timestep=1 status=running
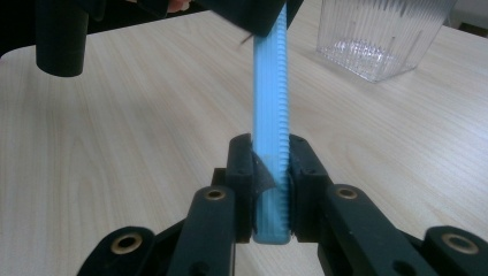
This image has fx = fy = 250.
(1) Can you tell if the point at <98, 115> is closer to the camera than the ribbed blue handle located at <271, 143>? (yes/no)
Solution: No.
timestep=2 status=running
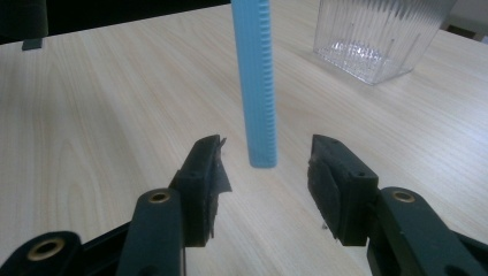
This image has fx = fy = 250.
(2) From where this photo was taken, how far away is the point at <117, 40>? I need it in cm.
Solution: 32.8 cm.
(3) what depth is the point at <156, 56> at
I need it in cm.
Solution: 30.1 cm.
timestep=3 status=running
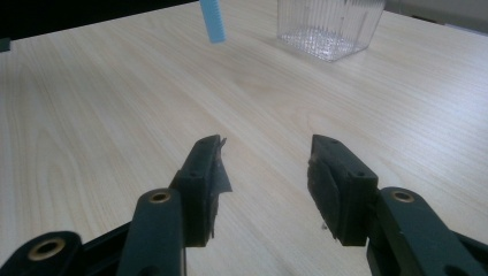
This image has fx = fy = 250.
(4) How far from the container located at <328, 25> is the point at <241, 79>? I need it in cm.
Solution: 11.4 cm.
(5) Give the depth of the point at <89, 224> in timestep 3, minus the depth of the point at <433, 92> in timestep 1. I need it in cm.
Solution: -11.2 cm.
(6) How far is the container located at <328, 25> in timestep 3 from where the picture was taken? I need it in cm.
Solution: 27.2 cm.
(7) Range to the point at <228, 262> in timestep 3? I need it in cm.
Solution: 13.4 cm.
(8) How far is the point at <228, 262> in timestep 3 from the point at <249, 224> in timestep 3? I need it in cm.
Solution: 2.5 cm.
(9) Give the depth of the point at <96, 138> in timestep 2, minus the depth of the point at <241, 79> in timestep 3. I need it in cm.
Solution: -6.0 cm.
